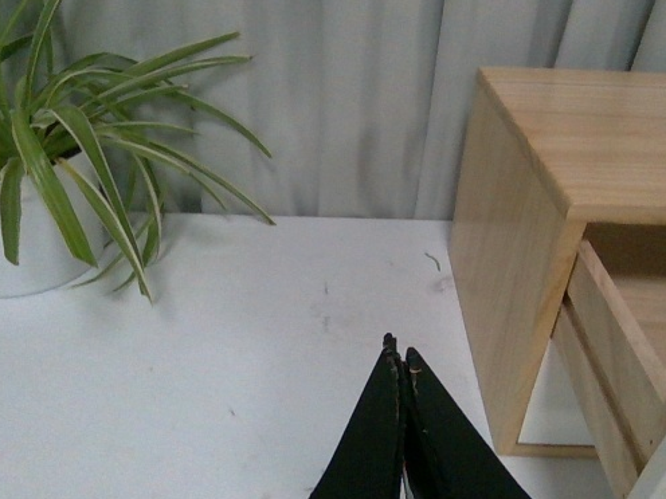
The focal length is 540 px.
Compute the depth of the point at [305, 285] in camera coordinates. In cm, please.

55.0 centimeters, roughly.

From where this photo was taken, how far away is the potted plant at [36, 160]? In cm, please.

Somewhere near 41.6 centimeters.

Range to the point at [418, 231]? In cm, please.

That's 64.2 centimeters.

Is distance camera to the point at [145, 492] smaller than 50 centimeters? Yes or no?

yes

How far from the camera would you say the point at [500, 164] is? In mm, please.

396 millimeters, roughly.

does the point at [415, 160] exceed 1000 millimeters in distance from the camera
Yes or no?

no

